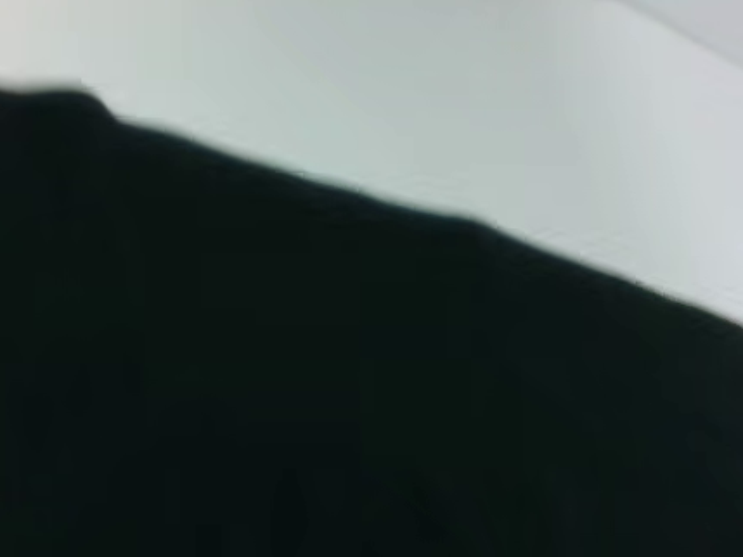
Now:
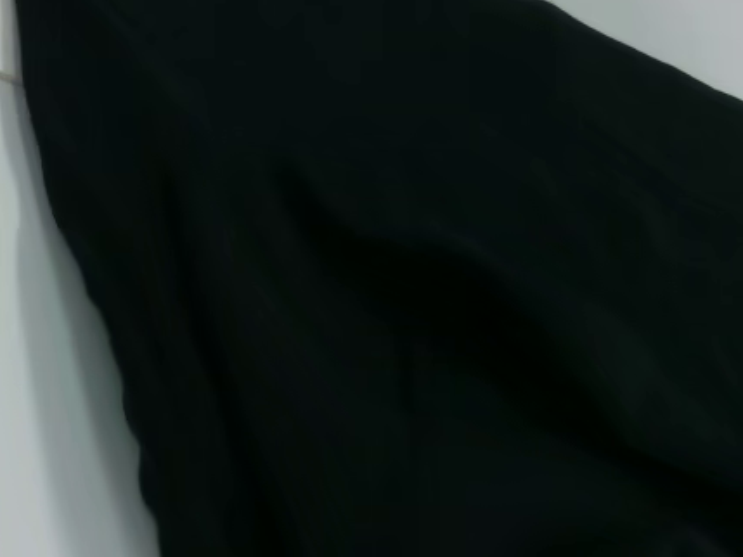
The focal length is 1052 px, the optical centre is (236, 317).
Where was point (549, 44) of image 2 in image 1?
[473, 270]
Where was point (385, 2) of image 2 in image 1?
[281, 245]
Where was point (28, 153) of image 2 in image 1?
out of view
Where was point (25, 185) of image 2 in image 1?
out of view
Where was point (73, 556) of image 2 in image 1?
out of view
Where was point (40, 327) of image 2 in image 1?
out of view
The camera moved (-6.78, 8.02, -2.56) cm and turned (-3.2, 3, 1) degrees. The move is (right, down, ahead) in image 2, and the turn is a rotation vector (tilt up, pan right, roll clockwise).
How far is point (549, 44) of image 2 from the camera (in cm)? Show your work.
In image 1: (473, 270)
Lens distortion: small
Corrected for the turn = (473, 270) rotated by (3.2, -3, -1) degrees = (415, 208)
Shift in y = 208 - 44 = 164 px
Pixels from centre = 208 - 317 = -109 px
Depth = (focal length × move down - pixels from centre × move ahead) / shift = (1052 × 8.02 - (-109) × (-2.56)) / 164 = (8437.04 - 279.04) / 164 = 8158 / 164 = 49.7 cm
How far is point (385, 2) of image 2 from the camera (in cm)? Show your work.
In image 1: (281, 245)
Lens distortion: small
Corrected for the turn = (281, 245) rotated by (3.2, -3, -1) degrees = (224, 185)
Shift in y = 185 - 2 = 183 px
Pixels from centre = 185 - 317 = -132 px
Depth = (focal length × move down - pixels from centre × move ahead) / shift = (1052 × 8.02 - (-132) × (-2.56)) / 183 = (8437.04 - 337.92) / 183 = 8099.12 / 183 = 44.3 cm
